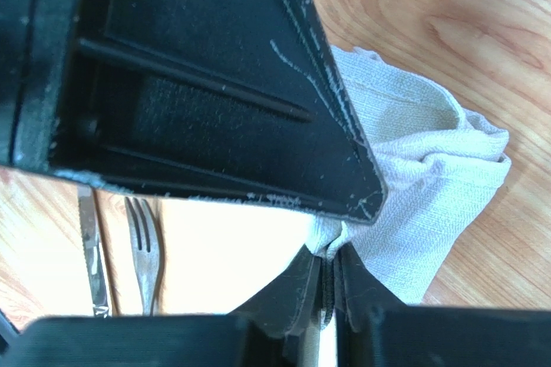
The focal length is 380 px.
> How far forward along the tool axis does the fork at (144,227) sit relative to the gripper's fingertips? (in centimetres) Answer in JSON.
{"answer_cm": 5.2}
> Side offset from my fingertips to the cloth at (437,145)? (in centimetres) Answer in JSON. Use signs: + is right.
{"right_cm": 4.3}
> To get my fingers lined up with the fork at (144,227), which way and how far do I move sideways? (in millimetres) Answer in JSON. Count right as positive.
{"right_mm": -110}
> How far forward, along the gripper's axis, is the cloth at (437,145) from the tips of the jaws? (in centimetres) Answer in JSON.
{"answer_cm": 2.8}
